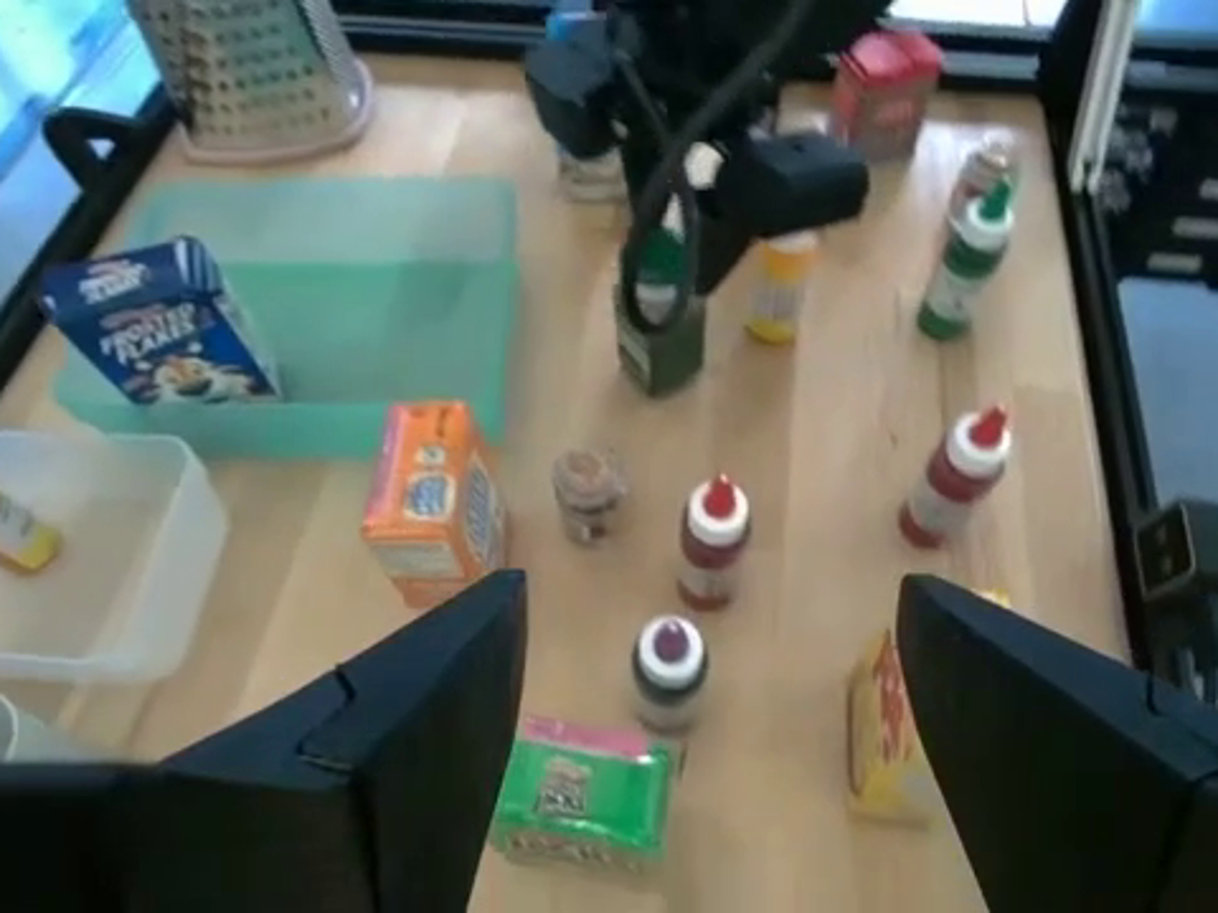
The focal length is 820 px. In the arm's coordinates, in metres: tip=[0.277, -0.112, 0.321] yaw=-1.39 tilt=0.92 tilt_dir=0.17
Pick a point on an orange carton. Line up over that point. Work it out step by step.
Orange carton: pixel (432, 523)
Spot straight below the gripper: (658, 845)
Offset right in the picture ~ -0.095 m
Offset up in the picture ~ 0.126 m
Picture right, in the arm's axes = (cos(yaw), sin(yaw)) = (cos(-1.39), sin(-1.39)) = (0.180, -0.984)
Picture up, in the arm's axes = (-sin(yaw), cos(yaw)) = (0.984, 0.180)
Move = offset right * picture right + offset up * picture up = -0.095 * (0.180, -0.984) + 0.126 * (0.984, 0.180) = (0.107, 0.116) m
New position = tip + move = (0.277, -0.112) + (0.107, 0.116) = (0.384, 0.004) m
Length of the move = sqrt(0.107**2 + 0.116**2) = 0.158 m
Lined up before moving (within 0.02 m)? 0.158 >= 0.02, so no
